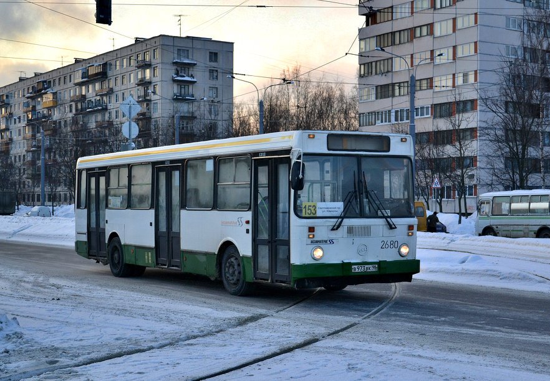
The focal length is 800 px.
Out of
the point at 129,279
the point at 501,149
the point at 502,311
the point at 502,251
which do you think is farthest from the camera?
the point at 501,149

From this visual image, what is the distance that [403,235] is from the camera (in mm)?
12953

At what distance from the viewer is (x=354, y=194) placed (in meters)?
12.6

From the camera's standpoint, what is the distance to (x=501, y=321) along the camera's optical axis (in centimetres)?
1065

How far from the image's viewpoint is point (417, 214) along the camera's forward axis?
13492 mm

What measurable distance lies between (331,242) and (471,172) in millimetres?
60838

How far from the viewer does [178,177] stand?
1561 centimetres

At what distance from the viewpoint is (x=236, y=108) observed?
79.1 m

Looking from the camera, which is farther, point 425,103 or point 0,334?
point 425,103

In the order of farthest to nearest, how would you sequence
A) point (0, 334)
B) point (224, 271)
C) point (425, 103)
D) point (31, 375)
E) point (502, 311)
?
point (425, 103) → point (224, 271) → point (502, 311) → point (0, 334) → point (31, 375)

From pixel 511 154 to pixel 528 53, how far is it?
26.5 feet

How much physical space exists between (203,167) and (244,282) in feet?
8.36

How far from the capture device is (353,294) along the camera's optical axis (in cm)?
1415

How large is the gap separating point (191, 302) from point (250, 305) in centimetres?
103

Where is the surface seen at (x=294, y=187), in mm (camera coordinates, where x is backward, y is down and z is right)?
(-12000, -42, 295)

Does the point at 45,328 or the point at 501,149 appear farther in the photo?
the point at 501,149

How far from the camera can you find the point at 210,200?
1457cm

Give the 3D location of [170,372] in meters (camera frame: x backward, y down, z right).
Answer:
(-7.60, 1.74, -0.99)

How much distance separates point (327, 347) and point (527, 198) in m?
28.8

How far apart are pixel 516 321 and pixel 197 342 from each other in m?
4.33

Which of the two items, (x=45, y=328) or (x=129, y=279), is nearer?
(x=45, y=328)

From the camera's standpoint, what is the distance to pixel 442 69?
76.1 meters

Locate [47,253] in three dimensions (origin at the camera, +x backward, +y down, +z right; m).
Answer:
(-25.89, 2.05, -7.39)
